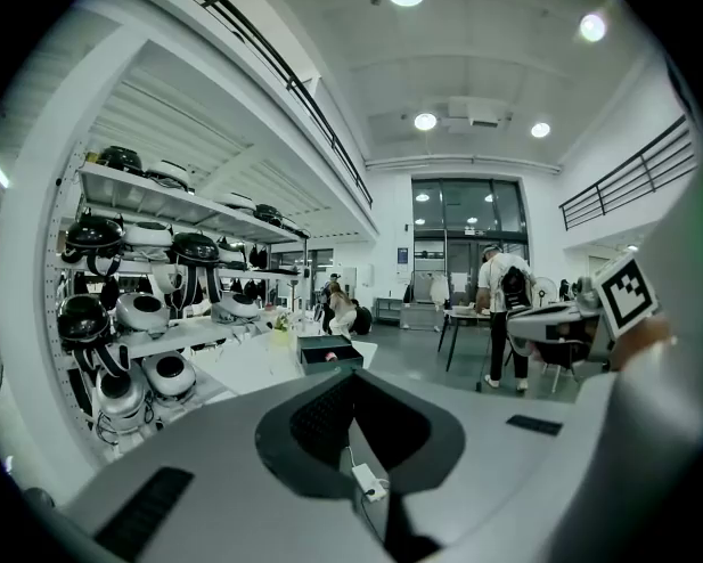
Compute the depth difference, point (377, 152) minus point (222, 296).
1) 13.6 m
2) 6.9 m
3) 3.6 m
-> 3
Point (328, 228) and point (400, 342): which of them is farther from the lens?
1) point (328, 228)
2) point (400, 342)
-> 1
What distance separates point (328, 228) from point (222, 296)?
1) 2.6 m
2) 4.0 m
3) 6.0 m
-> 2
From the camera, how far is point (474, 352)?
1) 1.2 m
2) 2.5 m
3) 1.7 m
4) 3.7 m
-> 2
